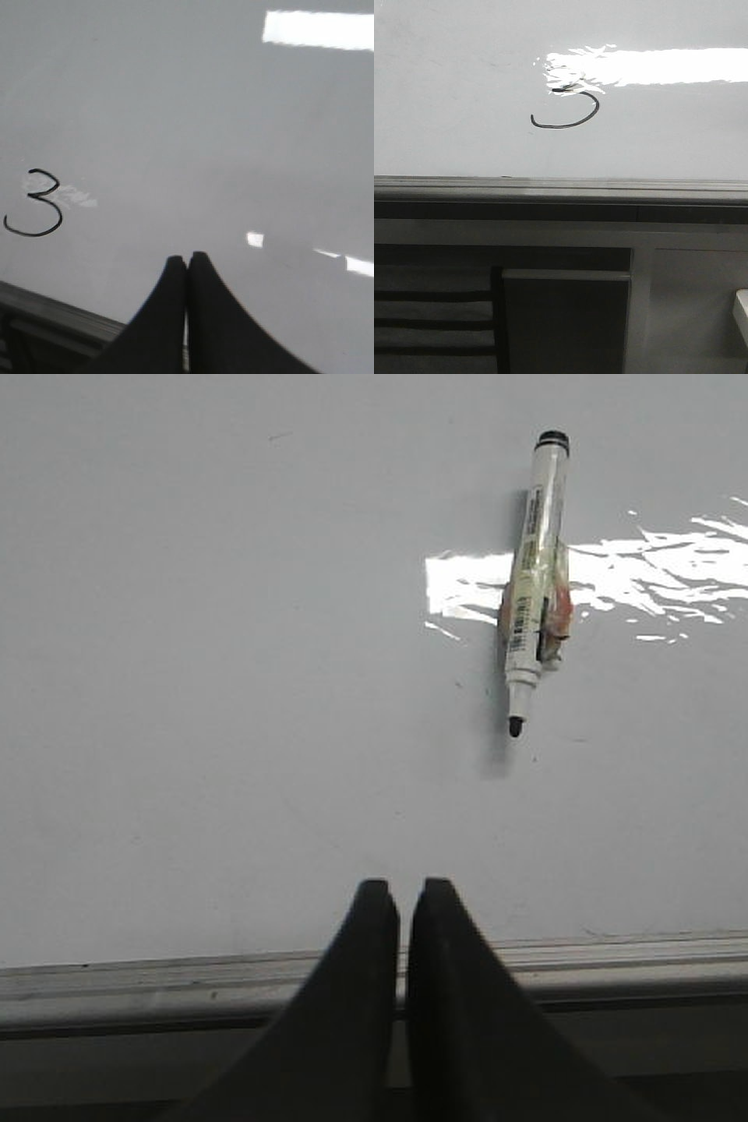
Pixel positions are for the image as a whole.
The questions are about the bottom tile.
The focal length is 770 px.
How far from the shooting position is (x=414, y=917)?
0.100 m

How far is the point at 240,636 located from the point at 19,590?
0.328ft

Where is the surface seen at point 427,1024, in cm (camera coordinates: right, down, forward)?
(0.6, 3.1, 8.8)

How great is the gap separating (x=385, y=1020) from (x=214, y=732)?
25.4 cm

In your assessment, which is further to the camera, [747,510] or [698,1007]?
[747,510]

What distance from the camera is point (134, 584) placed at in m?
0.342

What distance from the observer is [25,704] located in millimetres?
327

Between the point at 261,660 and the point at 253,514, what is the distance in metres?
0.072

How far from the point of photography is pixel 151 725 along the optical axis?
1.058ft

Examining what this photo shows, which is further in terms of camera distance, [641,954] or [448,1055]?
[641,954]

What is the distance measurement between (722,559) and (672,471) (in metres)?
0.048

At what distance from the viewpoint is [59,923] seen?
300 mm

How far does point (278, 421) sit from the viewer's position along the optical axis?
14.33 inches

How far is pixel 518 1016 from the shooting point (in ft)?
0.257

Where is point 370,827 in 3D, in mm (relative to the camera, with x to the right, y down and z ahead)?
(-1, 32, 306)

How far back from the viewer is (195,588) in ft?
1.117

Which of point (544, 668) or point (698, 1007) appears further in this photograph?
point (544, 668)
